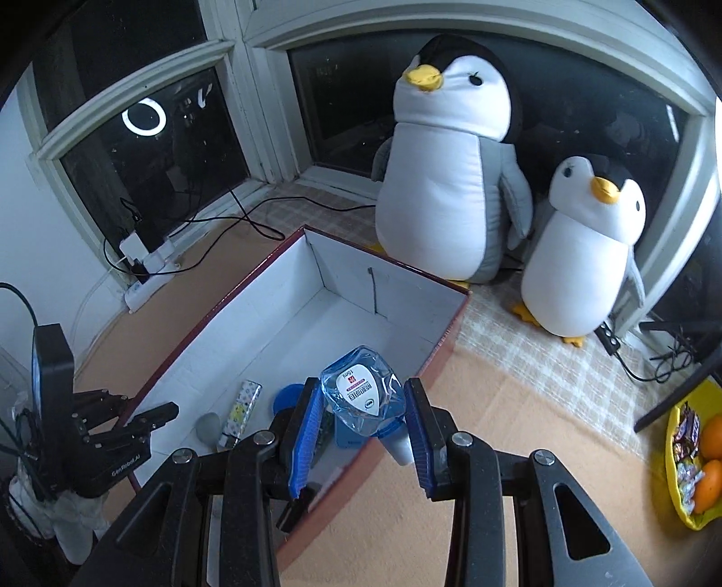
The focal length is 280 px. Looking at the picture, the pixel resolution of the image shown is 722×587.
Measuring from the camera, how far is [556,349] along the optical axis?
276 millimetres

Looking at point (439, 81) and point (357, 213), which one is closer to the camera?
point (439, 81)

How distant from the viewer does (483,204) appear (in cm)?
25.1

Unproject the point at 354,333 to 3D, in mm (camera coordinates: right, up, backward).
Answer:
(-10, -22, -322)

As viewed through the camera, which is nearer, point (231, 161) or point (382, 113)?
point (382, 113)

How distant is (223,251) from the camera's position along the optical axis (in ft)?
1.496

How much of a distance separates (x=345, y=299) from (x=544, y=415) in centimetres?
27.4

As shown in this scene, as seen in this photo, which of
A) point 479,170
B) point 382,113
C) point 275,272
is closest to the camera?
point 479,170

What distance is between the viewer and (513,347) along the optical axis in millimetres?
287

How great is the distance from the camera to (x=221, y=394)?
0.950ft

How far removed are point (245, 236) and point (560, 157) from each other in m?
0.517

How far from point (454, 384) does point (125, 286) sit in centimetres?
60.2

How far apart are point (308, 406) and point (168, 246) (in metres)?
0.516

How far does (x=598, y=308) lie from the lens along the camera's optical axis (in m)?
0.217

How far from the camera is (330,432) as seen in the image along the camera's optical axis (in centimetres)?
25.3

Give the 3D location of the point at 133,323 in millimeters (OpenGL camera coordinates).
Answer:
(-420, -19, -384)

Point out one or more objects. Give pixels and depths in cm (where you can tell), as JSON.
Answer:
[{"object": "clear blue small bottle", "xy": [361, 395]}, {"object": "grey ball", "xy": [209, 426], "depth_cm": 26.3}]

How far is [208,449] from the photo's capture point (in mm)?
251
